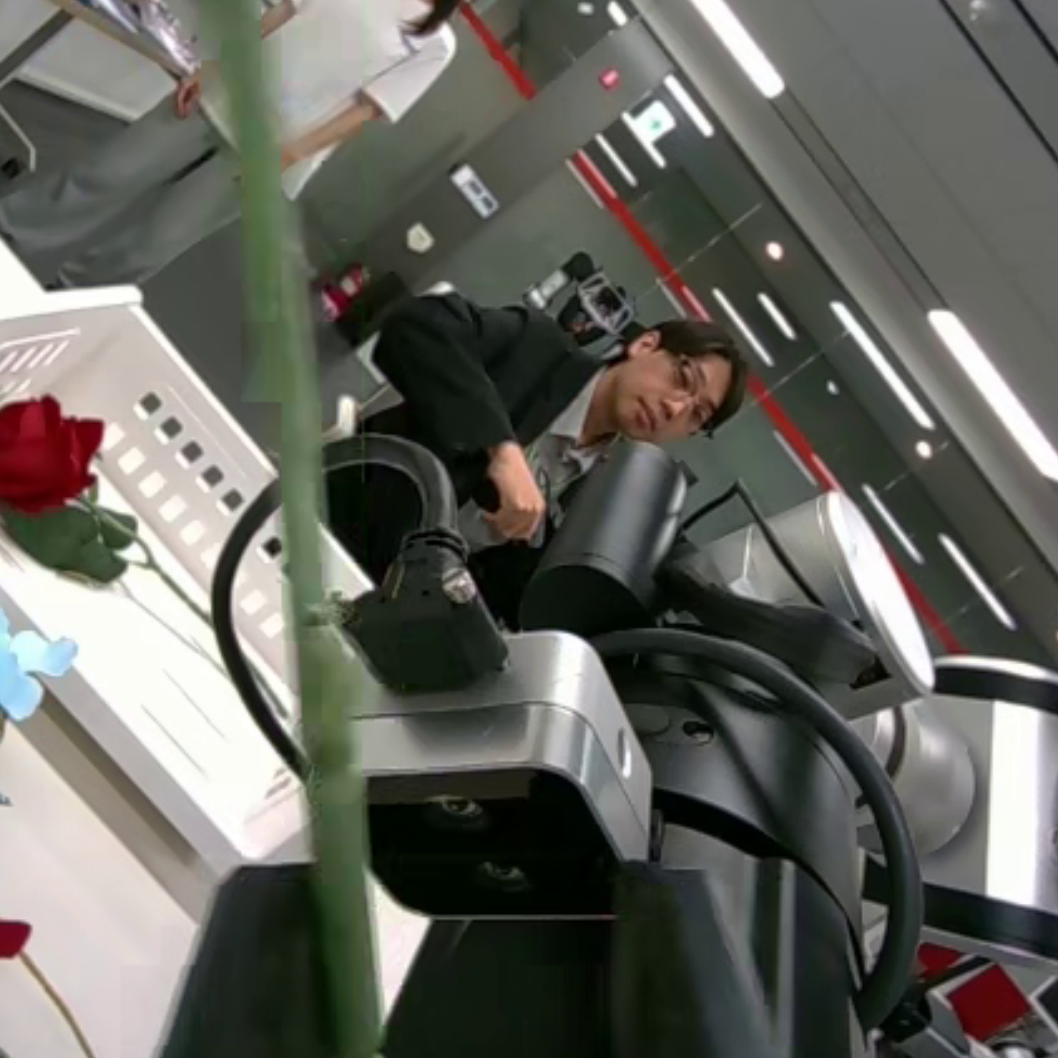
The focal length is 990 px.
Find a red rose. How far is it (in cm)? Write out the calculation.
Position in the image: (18, 456)
Edges: (12, 506), (60, 409)
Apparent span = sqrt((60 - 12)^2 + (506 - 409)^2) = 108 px
Real span ≈ 6.9 cm
Distance from the camera = focal length * real span / apparent span = 990 * 6.9 / 108 = 63.2 cm
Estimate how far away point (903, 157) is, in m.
4.788
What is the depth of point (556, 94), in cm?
551.8
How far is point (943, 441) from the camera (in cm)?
546.4
